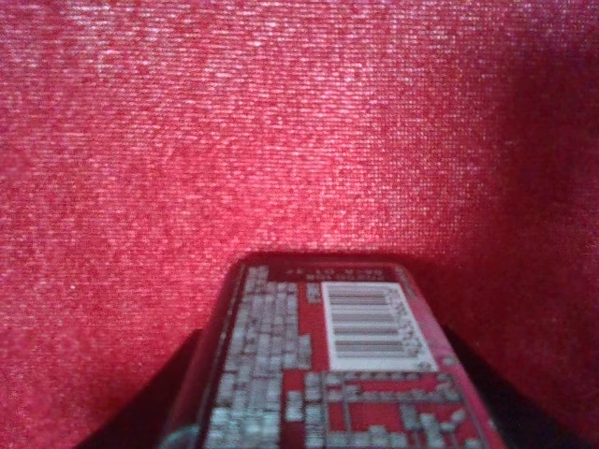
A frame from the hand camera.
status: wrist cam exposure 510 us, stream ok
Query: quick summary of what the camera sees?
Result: A red container with a barcode and a grey brick-like pattern sits against a shiny red fabric-like surface.
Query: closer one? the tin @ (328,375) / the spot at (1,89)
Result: the tin @ (328,375)
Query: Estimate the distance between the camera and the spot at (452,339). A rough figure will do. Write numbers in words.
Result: eleven centimetres
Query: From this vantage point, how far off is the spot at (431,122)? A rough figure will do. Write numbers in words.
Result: twelve centimetres
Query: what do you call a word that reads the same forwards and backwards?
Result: It's called a palindrome.
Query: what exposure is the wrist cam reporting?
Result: 510 us
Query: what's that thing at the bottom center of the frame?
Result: It's a dark red container with rounded corners, a grey block pattern and a barcode, possibly a tin.
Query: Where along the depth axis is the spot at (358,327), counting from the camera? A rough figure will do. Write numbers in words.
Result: nine centimetres
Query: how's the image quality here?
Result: Grainy and a bit soft
